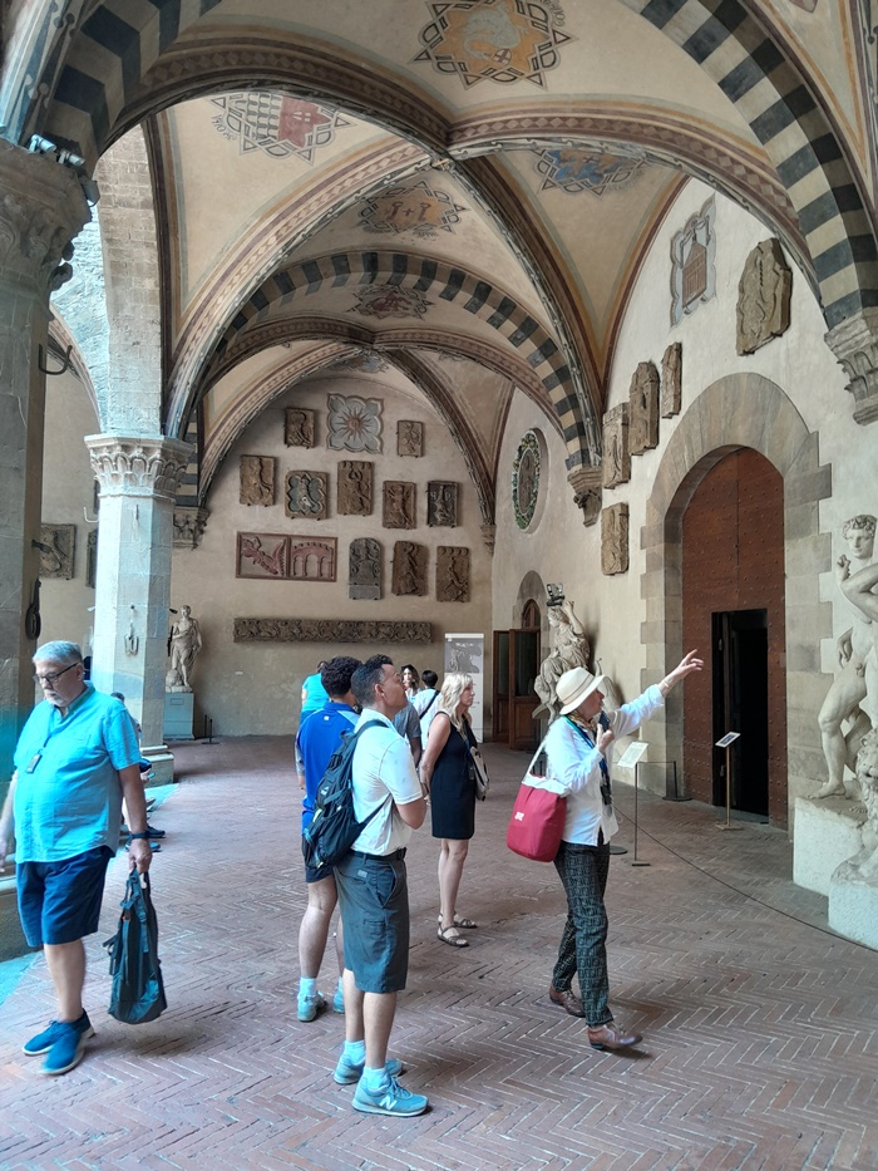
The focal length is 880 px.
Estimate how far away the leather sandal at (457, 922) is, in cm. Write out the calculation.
Edge pixels: (438, 930), (478, 926)
Actual size ~ 25.8 cm
Size in pixels = sqrt((478 - 438)**2 + (930 - 926)**2) = 40 px
Depth = focal length * actual size / size in pixels = 880 * 25.8 / 40 = 567.6 cm
